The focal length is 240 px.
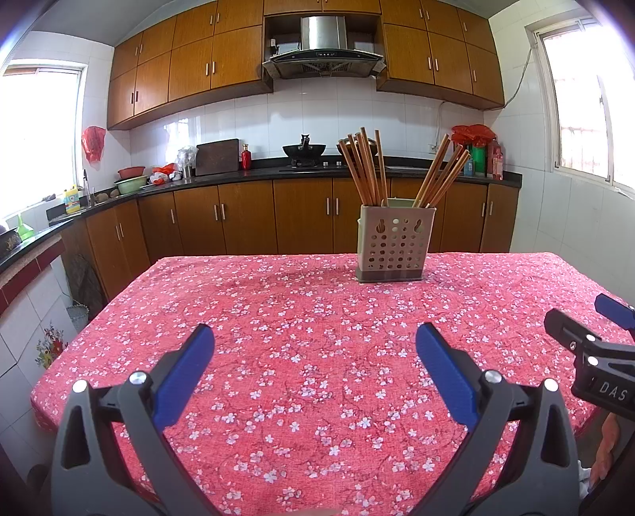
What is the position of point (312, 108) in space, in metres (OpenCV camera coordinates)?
(-0.035, -1.266, 1.780)

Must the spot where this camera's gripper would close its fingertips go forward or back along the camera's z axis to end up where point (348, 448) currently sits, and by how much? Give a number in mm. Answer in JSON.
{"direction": "forward", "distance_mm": 33}

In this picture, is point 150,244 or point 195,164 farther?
point 195,164

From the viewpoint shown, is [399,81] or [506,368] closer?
[506,368]

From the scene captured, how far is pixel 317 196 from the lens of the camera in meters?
1.519

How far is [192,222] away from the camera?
1.592 m

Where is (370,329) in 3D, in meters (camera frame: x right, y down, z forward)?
(0.074, 0.096, 0.316)

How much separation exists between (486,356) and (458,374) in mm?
256

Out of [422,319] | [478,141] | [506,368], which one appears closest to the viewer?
[506,368]

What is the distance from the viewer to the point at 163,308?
35.3cm

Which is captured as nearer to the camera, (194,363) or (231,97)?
(194,363)

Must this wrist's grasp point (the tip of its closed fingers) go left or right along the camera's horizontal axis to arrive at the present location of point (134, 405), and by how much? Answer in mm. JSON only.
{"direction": "left", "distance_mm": 56}

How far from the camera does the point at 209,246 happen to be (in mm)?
1662

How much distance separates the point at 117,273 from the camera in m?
1.310

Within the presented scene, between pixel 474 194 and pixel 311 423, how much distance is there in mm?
1834

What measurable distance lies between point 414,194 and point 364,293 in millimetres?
1329

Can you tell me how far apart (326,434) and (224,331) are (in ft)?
0.659

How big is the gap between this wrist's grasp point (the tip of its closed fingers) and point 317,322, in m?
0.214

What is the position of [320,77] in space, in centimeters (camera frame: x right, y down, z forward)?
(3.2, -154.6, 166.5)

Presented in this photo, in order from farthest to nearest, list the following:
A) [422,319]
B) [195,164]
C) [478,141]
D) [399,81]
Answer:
1. [195,164]
2. [478,141]
3. [399,81]
4. [422,319]

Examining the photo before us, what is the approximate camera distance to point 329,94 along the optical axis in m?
1.725

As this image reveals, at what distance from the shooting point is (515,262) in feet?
1.625

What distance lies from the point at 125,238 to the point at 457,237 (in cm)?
247.9

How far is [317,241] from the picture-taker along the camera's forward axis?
1.641 metres

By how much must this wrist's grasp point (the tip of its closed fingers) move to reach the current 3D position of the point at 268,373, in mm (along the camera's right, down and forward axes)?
(-54, 94, 119)

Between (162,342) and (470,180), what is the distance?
1874mm

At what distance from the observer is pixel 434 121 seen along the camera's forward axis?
1.766 metres
